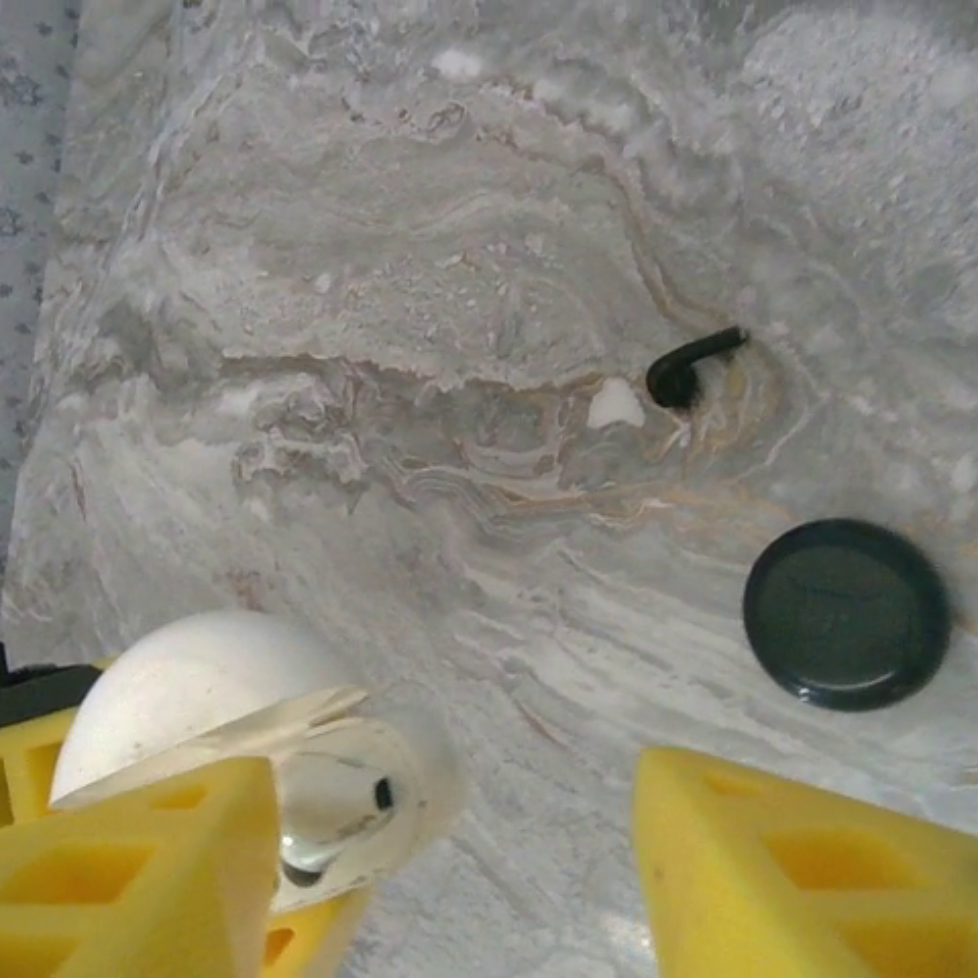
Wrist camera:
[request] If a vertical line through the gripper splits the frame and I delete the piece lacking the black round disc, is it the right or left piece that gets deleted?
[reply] left
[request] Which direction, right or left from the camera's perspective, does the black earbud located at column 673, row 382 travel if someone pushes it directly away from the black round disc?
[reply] left
